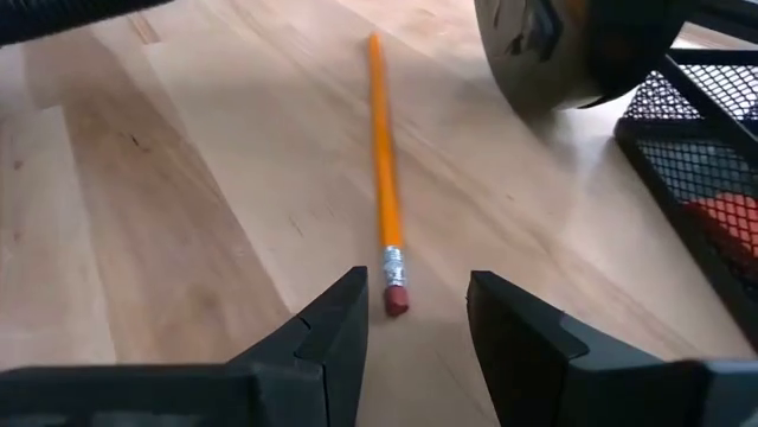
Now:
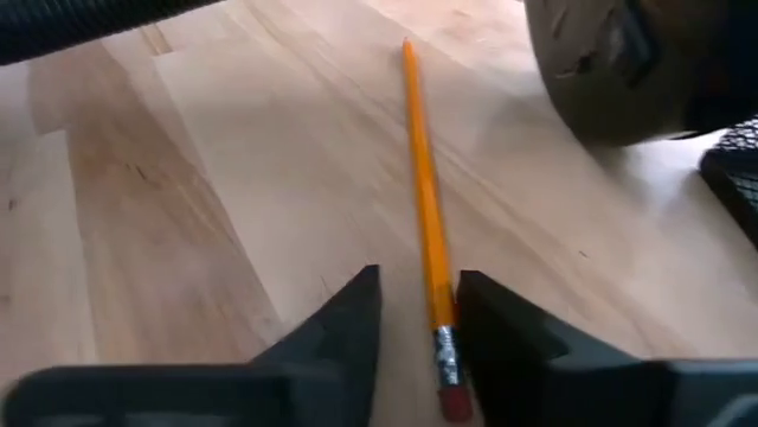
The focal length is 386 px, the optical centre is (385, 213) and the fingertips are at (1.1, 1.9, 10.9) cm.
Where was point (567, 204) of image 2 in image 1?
[505, 166]
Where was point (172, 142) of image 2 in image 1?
[160, 115]
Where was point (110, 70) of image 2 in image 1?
[102, 56]
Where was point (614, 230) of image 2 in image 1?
[542, 184]
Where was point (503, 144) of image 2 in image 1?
[455, 119]
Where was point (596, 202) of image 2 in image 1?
[529, 163]
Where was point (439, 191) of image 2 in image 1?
[395, 155]
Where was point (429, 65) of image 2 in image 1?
[393, 54]
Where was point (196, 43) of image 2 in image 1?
[180, 33]
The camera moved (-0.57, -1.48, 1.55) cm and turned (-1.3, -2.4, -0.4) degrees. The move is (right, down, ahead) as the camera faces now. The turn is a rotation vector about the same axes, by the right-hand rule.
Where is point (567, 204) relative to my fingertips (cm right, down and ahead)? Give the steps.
In image 1: (505, 166)
Lens distortion: small
Corrected for the turn = (505, 166) rotated by (1.3, 2.4, 0.4) degrees = (524, 157)
Parallax in y = 157 − 204 = -47 px
Pixels from centre = 157 − 213 = -56 px
Depth = (focal length × move down − pixels from centre × move ahead) / parallax = (386 × (-1.48) − (-56) × 1.55) / (-47) = (-571.28 − (-86.8)) / (-47) = -484.48 / (-47) = 10.3 cm
Right of the camera = (x − centre x) × depth / focal length = (567 − 385) × 10.3 / 386 = 4.9 cm
Down from the camera = (y − centre y) × depth / focal length = (204 − 213) × 10.3 / 386 = -0.2 cm
From the fingertips = (right, down, depth) − fingertips = (4.9, -0.2, 10.3) − (1.1, 1.9, 10.9) = (3.8, -2.1, -0.6) cm
Between the fingers? no
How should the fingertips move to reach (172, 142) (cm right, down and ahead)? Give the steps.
In image 1: (160, 115)
Lens distortion: small
Corrected for the turn = (160, 115) rotated by (1.3, 2.4, 0.4) degrees = (181, 107)
Parallax in y = 107 − 142 = -35 px
Pixels from centre = 107 − 213 = -106 px
Depth = (focal length × move down − pixels from centre × move ahead) / parallax = (386 × (-1.48) − (-106) × 1.55) / (-35) = (-571.28 − (-164.3)) / (-35) = -406.98 / (-35) = 11.6 cm
Right of the camera = (x − centre x) × depth / focal length = (172 − 385) × 11.6 / 386 = -6.4 cm
Down from the camera = (y − centre y) × depth / focal length = (142 − 213) × 11.6 / 386 = -2.1 cm
From the fingertips = (right, down, depth) − fingertips = (-6.4, -2.1, 11.6) − (1.1, 1.9, 10.9) = (-7.5, -4.0, 0.7) cm
Between the fingers? no
